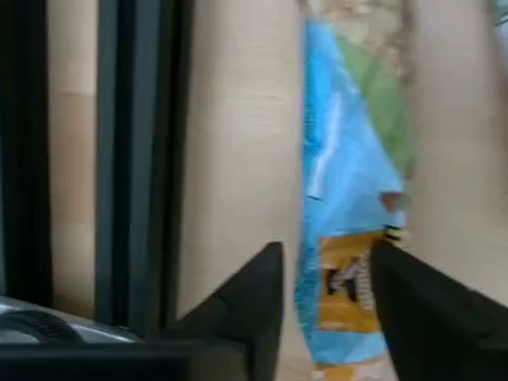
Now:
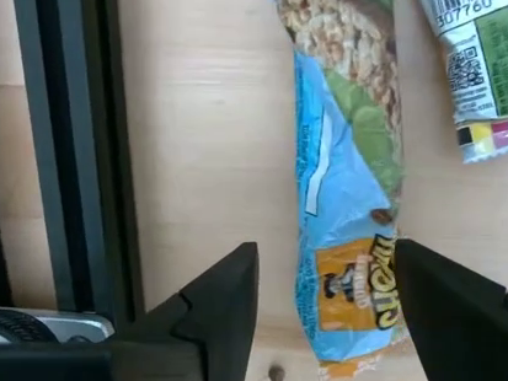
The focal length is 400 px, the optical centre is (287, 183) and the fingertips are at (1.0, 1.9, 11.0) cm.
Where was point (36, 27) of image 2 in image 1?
[114, 41]
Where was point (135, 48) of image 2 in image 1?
[201, 73]
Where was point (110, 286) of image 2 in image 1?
[145, 302]
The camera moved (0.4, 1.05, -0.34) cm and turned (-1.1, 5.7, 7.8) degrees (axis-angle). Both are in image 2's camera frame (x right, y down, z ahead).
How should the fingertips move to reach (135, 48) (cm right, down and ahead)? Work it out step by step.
In image 1: (201, 73)
Lens distortion: small
Corrected for the turn = (201, 73) rotated by (1.1, -5.7, -7.8) degrees = (142, 77)
Disparity in y = 77 − 48 = 29 px
Pixels from centre = 77 − 183 = -106 px
Depth = (focal length × move down − pixels from centre × move ahead) / disparity = (400 × 1.05 − (-106) × (-0.34)) / 29 = (420 − 36.04) / 29 = 383.96 / 29 = 13.2 cm
Right of the camera = (x − centre x) × depth / focal length = (135 − 287) × 13.2 / 400 = -5.0 cm
Down from the camera = (y − centre y) × depth / focal length = (48 − 183) × 13.2 / 400 = -4.5 cm
Offset = (right, down, depth) − fingertips = (-5.0, -4.5, 13.2) − (1.0, 1.9, 11.0) = (-6.0, -6.4, 2.2) cm
Between the fingers? no
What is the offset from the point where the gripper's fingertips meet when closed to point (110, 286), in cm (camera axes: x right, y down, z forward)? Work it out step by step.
In image 1: (145, 302)
Lens distortion: small
Corrected for the turn = (145, 302) rotated by (1.1, -5.7, -7.8) degrees = (117, 320)
Disparity in y = 320 − 286 = 34 px
Pixels from centre = 320 − 183 = 137 px
Depth = (focal length × move down − pixels from centre × move ahead) / disparity = (400 × 1.05 − 137 × (-0.34)) / 34 = (420 − (-46.58)) / 34 = 466.58 / 34 = 13.7 cm
Right of the camera = (x − centre x) × depth / focal length = (110 − 287) × 13.7 / 400 = -6.1 cm
Down from the camera = (y − centre y) × depth / focal length = (286 − 183) × 13.7 / 400 = 3.5 cm
Offset = (right, down, depth) − fingertips = (-6.1, 3.5, 13.7) − (1.0, 1.9, 11.0) = (-7.1, 1.6, 2.7) cm
Between the fingers? no
